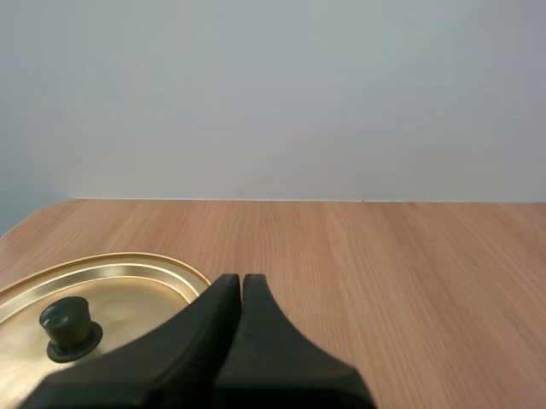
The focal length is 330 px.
**Looking from the camera, how much further away is the point at column 140, row 184 than the point at column 498, row 79?**
~8.0 centimeters

**Tell me if the point at column 531, row 134 is nearer to the camera than 110 centimeters. Write 1 for yes and 0 for no.**
1

**nearer the camera? the point at column 457, row 195 or the point at column 489, row 325**
The point at column 489, row 325

**Let me know the depth of the point at column 184, row 187.**
~50.0 centimeters

**Work out how far the point at column 266, row 78 is from the camera's viewpoint.**
~42.1 centimeters

**How far apart are the point at column 140, row 184 and the point at column 531, row 134 in real space, point to point?**
~56.3 centimeters

